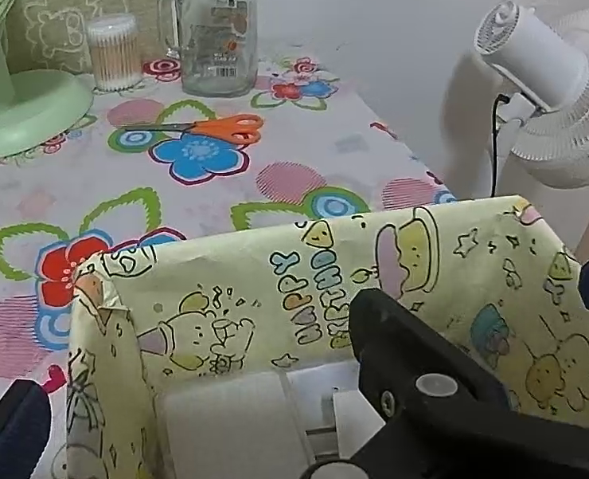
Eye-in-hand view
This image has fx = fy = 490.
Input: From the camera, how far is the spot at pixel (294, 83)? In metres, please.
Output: 0.516 m
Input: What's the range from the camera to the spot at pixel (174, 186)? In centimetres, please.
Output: 36.5 cm
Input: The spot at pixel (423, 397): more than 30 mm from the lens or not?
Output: yes
